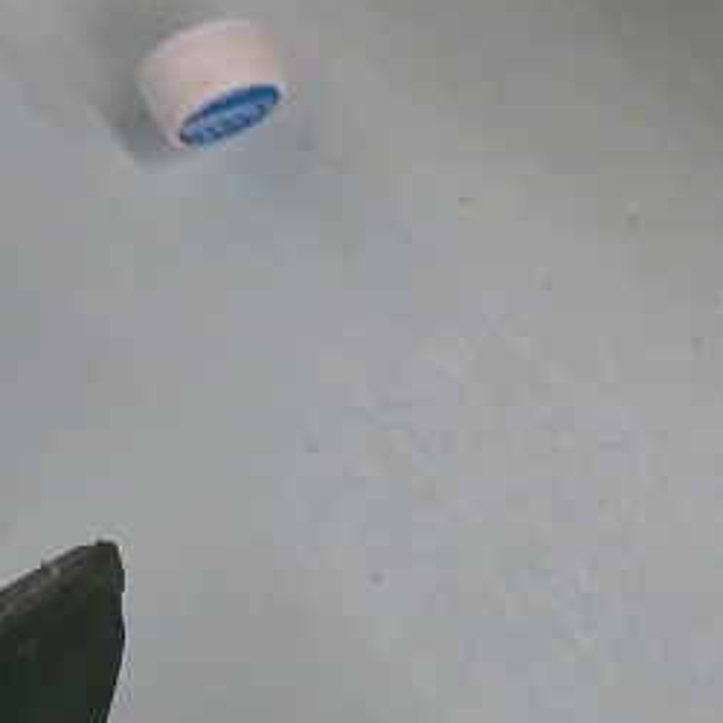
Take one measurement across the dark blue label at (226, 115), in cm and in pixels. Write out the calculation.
Real span ≈ 2.4 cm
Opposite edges: (180, 139), (276, 91)
Apparent span = √((276 − 180)² + (139 − 91)²) = 107 px
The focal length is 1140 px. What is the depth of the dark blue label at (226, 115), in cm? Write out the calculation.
Depth = focal length × real span / apparent span = 1140 × 2.4 / 107 = 25.6 cm
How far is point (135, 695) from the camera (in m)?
0.235
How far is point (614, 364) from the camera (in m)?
0.273
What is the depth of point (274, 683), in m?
0.241
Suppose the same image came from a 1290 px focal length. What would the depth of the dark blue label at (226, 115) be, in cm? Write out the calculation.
Depth = focal length × real span / apparent span = 1290 × 2.4 / 107 = 28.9 cm
